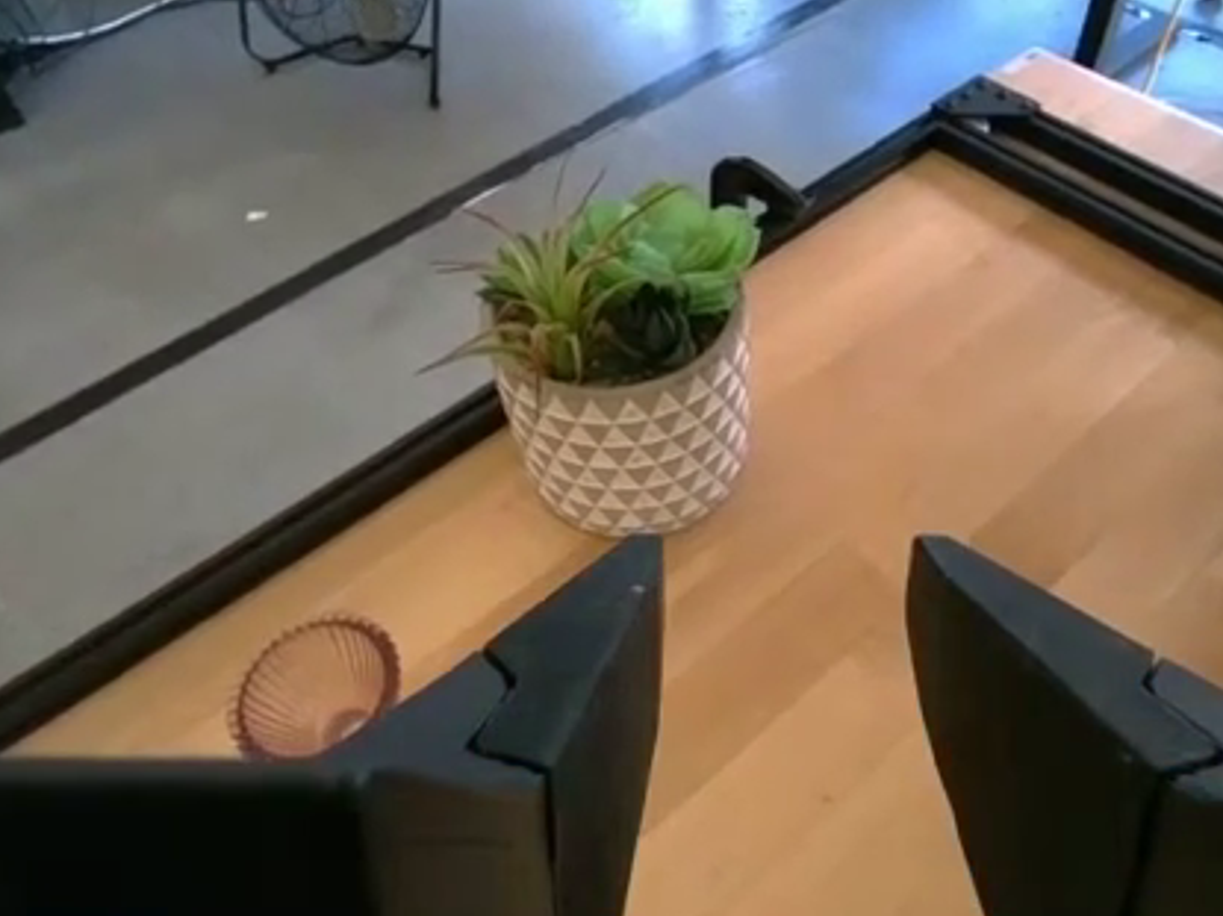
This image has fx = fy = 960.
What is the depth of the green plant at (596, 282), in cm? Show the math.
Real size ≈ 8.7 cm
Edge pixels: (590, 380), (602, 201)
Size in the image = √((602 − 590)² + (380 − 201)²) = 179 px
Depth = focal length × real size ÷ size in the image = 960 × 8.7 ÷ 179 = 46.7 cm
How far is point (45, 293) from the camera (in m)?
2.02
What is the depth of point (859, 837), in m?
0.42
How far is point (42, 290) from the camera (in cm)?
203.2
